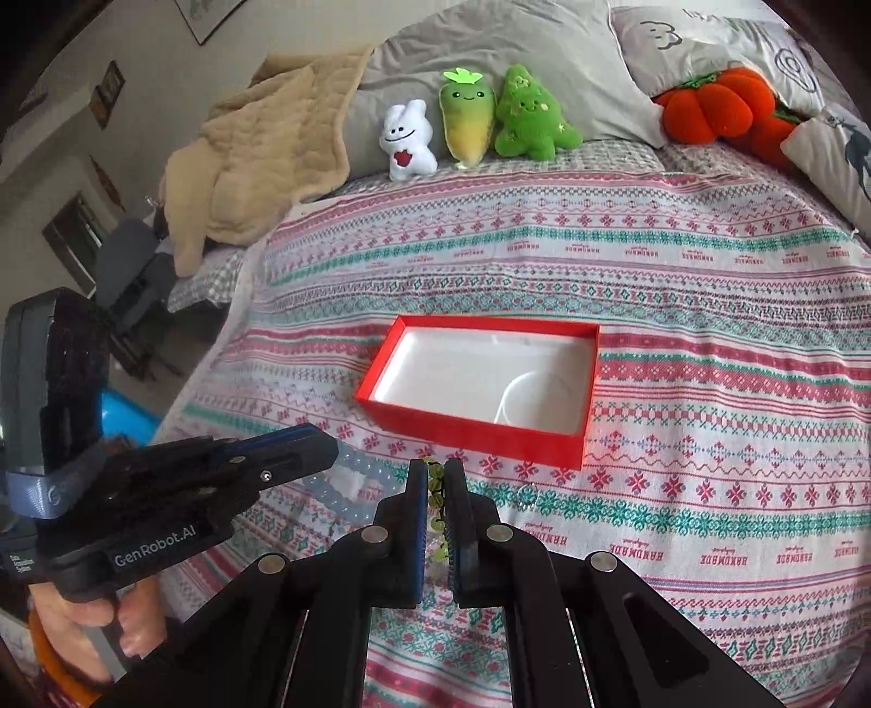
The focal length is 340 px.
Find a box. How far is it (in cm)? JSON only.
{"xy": [506, 386], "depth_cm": 24.5}
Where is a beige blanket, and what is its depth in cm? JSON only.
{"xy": [267, 151], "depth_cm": 70.0}
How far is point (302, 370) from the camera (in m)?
0.373
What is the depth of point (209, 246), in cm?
91.8
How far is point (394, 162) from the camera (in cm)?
58.4
